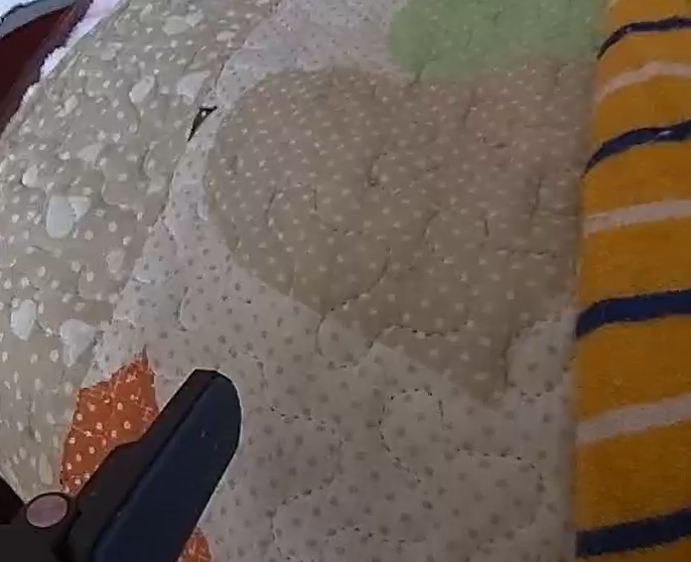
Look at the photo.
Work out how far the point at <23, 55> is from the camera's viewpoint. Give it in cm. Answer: 28.2cm.
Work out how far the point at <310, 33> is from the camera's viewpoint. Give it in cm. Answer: 21.3cm.
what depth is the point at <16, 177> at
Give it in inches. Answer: 8.5in.
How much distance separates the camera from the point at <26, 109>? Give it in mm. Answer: 236mm.
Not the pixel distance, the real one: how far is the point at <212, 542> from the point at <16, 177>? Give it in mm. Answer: 155mm.
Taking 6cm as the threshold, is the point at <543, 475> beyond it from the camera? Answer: Yes.
